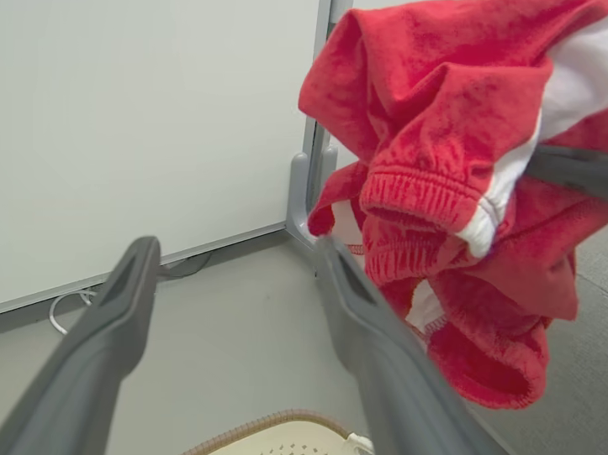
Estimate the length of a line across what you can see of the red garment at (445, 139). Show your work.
Real size ≈ 12.3 cm
Edge pixels: (317, 57), (592, 233)
Size in pixels = √((592 - 317)² + (233 - 57)²) = 326 px
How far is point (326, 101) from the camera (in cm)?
17.1
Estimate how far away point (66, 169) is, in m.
0.633
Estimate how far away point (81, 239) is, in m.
0.703
